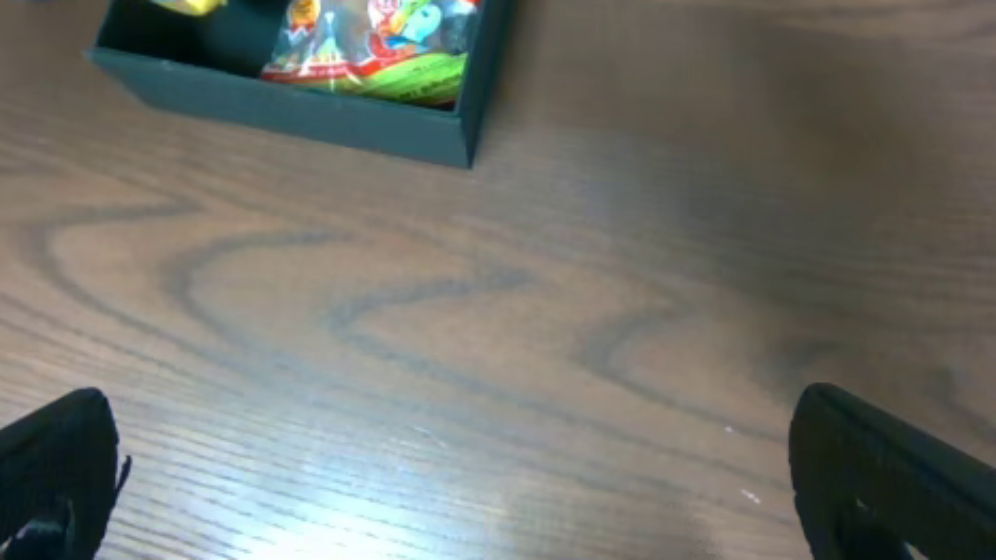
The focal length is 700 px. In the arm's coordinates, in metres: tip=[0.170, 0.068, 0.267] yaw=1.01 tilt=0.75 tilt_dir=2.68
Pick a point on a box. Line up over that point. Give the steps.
Box: at (208, 82)
Where the gripper would land: (492, 422)
Error right in the image ≈ -0.142 m
Error up in the image ≈ 0.164 m
Image right, in the arm's axes = (cos(yaw), sin(yaw)) = (cos(1.01), sin(1.01)) = (0.532, 0.847)
Image up, in the arm's axes = (-sin(yaw), cos(yaw)) = (-0.847, 0.532)
Move = error right * image right + error up * image up = -0.142 * (0.532, 0.847) + 0.164 * (-0.847, 0.532) = (-0.214, -0.033) m
Target = tip + move = (0.170, 0.068) + (-0.214, -0.033) = (-0.044, 0.035) m
Distance to move = sqrt((-0.214)^2 + (-0.033)^2) = 0.217 m
Lined up before the move (within 0.02 m)? 0.217 >= 0.02, so no
